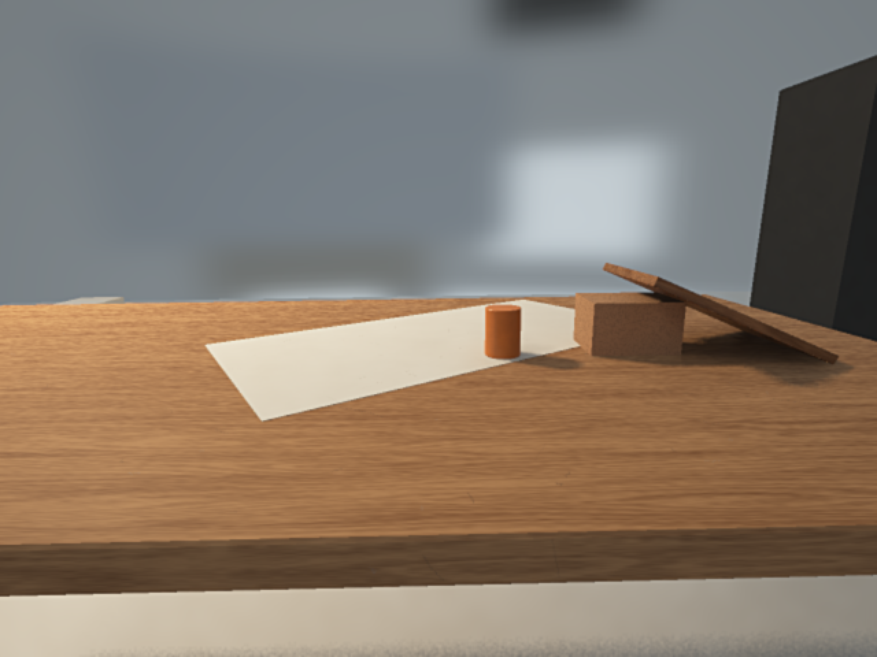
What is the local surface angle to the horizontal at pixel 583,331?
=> 90 degrees
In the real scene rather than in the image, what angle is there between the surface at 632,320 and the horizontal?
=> 90 degrees
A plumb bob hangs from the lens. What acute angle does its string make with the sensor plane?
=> 13 degrees
